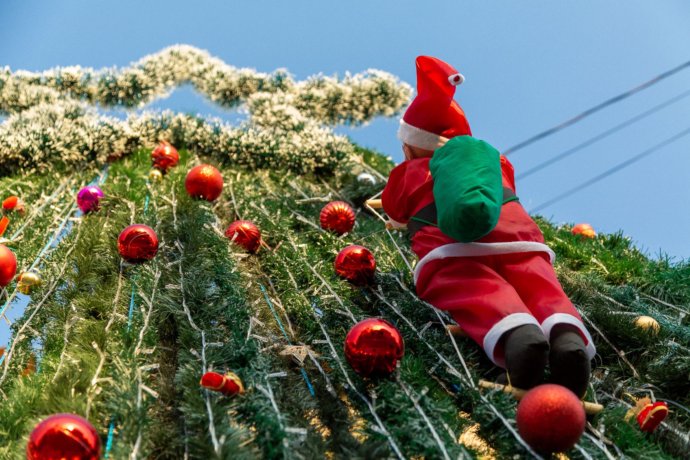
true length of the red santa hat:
16.2 cm
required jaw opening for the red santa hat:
9.7 cm
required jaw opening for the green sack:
10.5 cm
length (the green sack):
16.0 cm
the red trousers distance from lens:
110.8 cm
